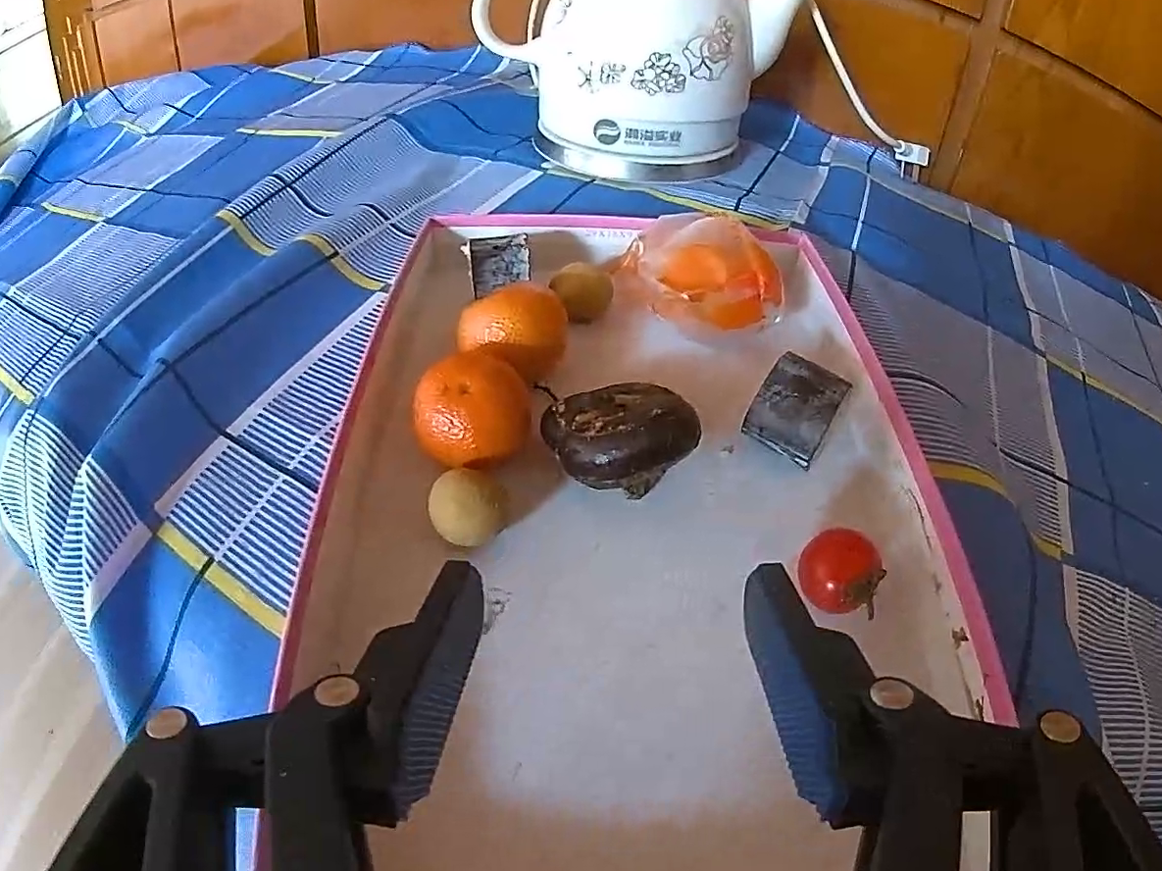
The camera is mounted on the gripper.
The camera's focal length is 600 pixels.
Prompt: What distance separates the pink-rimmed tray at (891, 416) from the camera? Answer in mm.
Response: 201 millimeters.

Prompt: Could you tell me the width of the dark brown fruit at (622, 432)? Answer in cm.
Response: 4.9 centimeters.

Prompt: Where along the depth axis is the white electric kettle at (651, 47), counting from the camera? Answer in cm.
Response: 31.5 centimeters.

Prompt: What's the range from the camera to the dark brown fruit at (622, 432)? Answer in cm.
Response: 18.0 centimeters.

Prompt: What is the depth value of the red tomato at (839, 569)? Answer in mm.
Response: 161 millimeters.

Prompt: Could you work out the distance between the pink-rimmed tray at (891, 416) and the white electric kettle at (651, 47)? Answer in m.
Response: 0.261 meters.

